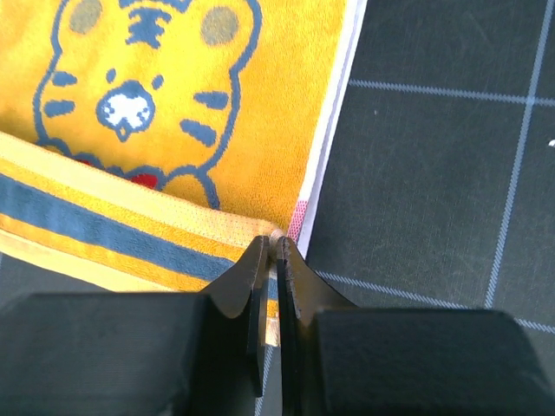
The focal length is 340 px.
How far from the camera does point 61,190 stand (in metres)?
0.204

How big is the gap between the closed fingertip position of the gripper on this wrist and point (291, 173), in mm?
53

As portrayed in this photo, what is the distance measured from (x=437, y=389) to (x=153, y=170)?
0.669ft

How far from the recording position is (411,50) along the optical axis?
0.597ft

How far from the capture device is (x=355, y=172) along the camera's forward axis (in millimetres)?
187

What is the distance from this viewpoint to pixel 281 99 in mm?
190

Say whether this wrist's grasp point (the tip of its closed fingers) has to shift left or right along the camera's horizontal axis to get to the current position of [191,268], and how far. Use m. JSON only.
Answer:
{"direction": "left", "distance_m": 0.047}

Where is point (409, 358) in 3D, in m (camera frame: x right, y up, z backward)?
(0.012, -0.014, -0.031)

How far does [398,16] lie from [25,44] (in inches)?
9.90

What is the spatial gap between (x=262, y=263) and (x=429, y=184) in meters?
0.109

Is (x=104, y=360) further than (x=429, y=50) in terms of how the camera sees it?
No

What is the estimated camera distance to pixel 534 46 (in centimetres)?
16.7

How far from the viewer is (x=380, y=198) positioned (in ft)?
0.600

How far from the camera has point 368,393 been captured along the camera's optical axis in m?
0.030

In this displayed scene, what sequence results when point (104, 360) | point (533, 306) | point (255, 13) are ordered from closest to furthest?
point (104, 360) < point (533, 306) < point (255, 13)

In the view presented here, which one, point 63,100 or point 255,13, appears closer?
point 255,13

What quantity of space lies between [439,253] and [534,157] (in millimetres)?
65

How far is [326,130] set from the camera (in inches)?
7.21

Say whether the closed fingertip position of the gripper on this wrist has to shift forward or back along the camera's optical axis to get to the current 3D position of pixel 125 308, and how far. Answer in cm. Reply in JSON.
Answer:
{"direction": "back", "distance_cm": 11.6}

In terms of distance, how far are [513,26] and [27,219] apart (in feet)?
1.008

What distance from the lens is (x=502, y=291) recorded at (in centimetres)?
16.6

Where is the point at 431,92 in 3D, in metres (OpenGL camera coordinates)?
(0.081, 0.061, -0.178)

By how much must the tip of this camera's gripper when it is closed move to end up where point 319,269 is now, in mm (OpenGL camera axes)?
(25, -17, -40)

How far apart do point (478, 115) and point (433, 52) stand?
0.041 metres

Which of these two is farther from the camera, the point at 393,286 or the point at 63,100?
the point at 63,100

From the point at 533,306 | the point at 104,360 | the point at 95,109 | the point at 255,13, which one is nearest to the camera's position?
the point at 104,360

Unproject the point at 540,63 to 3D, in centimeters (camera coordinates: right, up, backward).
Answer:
(12.9, 7.1, -16.6)
